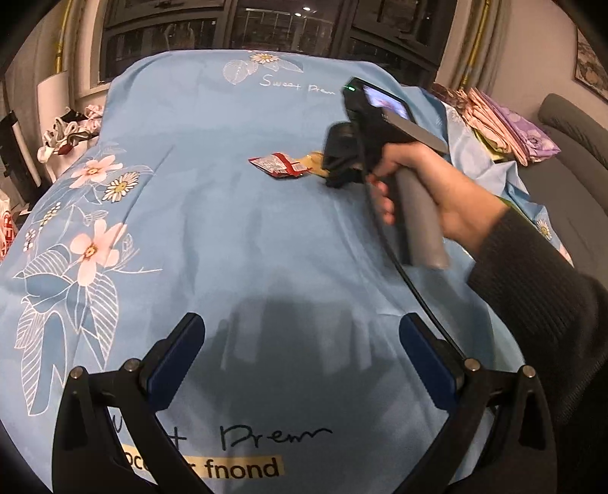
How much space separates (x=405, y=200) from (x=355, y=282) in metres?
0.084

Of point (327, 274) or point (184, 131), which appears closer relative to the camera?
point (327, 274)

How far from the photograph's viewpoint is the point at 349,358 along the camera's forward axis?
0.151 m

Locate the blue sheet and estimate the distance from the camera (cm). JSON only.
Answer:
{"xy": [236, 227], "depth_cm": 22.6}

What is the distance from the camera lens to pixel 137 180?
250 millimetres

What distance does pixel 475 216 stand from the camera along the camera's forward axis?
0.442 feet

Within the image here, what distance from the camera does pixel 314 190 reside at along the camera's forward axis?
0.304 metres

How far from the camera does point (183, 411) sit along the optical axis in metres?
0.102

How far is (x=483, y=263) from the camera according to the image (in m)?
0.125

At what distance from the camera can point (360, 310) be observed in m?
0.183

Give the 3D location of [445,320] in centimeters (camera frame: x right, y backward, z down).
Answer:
(13.5, -18.5, 6.9)

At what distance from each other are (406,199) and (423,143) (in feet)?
0.173

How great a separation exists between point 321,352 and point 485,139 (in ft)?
2.701

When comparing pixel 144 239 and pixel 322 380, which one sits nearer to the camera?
pixel 322 380

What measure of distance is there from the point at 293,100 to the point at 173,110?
267mm

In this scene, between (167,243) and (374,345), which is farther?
(167,243)

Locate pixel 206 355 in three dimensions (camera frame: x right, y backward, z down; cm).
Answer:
(-6.5, -13.4, 7.1)

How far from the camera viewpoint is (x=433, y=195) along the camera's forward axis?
163 mm
